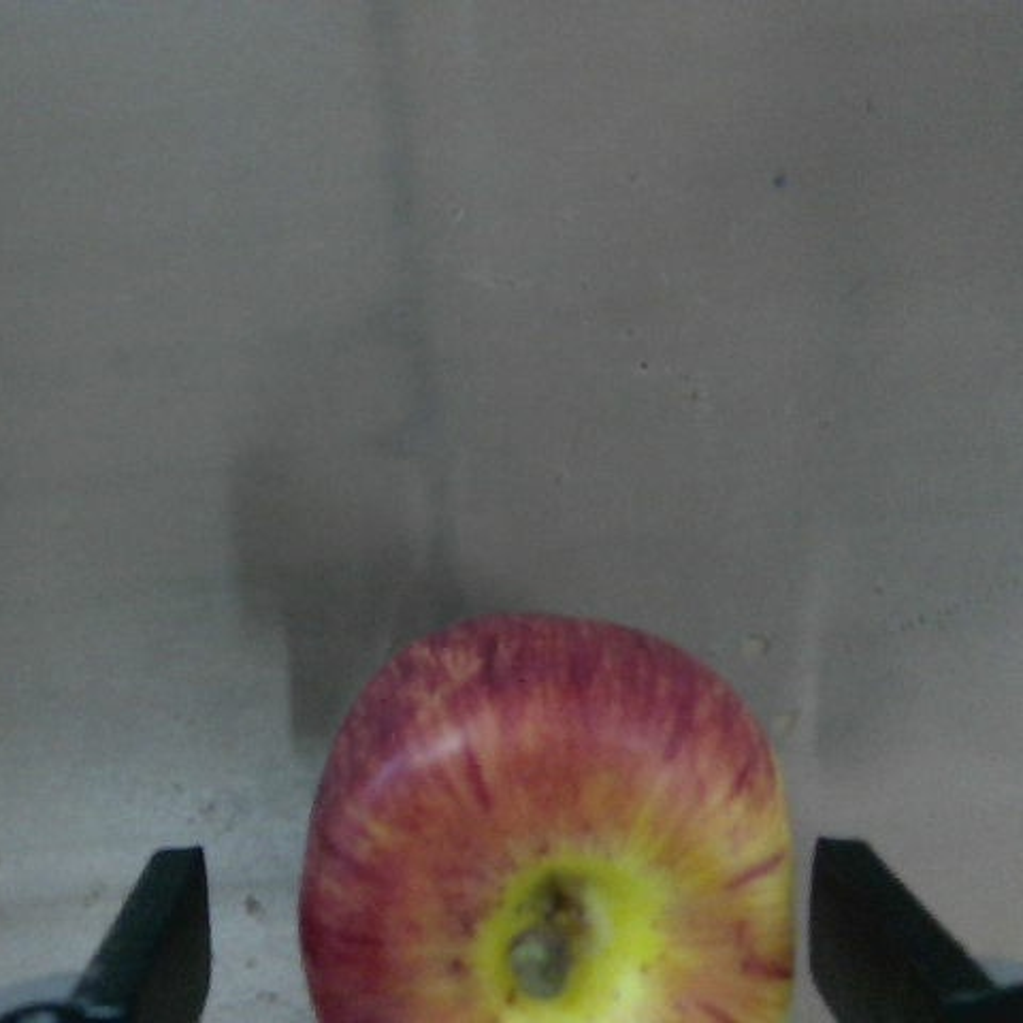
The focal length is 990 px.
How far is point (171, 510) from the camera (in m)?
0.168
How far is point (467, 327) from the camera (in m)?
0.165
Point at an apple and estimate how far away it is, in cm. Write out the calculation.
Location: (550, 825)
Edge pixels: (312, 819), (787, 819)
Span in the image = 787 - 312 = 475 px
Real span ~ 5.6 cm
Distance = focal length * real span / span in the image = 990 * 5.6 / 475 = 11.7 cm
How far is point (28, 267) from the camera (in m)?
0.166
